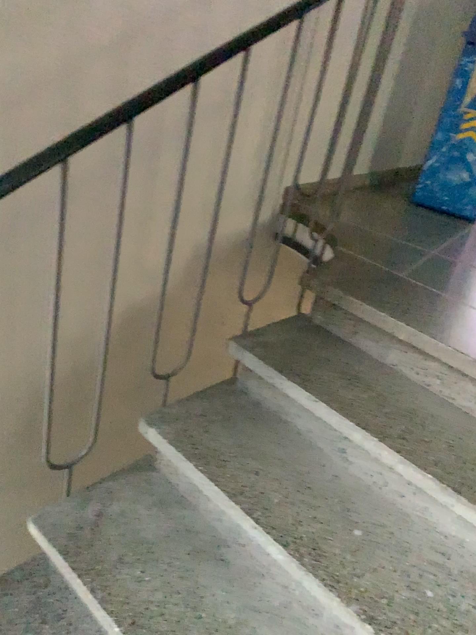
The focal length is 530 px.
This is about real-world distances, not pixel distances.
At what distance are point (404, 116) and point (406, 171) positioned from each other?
17.6 inches

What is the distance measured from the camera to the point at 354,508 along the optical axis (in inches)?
50.5

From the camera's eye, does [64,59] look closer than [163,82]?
Yes

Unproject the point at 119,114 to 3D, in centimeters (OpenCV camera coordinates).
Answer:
(-32, -53, 143)

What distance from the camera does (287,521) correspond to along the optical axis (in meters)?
1.21

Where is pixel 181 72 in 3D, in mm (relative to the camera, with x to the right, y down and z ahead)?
(-169, -719, 1589)

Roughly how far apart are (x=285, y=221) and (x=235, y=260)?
0.27m

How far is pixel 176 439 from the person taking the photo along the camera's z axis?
139 cm

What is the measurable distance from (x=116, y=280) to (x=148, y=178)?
357 millimetres

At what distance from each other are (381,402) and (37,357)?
1.00 m

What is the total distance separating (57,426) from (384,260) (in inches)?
52.2

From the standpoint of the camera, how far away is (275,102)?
6.74 feet

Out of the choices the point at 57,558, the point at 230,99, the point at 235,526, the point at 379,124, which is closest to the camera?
the point at 57,558

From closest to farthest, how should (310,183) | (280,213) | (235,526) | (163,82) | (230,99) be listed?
(235,526), (163,82), (230,99), (280,213), (310,183)

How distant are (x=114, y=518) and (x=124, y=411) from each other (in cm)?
76

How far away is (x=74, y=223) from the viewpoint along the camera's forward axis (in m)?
1.51

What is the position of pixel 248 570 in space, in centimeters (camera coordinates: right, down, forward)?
(3, 62, 126)

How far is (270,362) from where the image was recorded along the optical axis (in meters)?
1.51

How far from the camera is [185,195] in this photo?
187 cm

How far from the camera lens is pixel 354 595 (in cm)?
107

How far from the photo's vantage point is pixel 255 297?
8.24ft

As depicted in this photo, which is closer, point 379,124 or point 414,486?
point 414,486
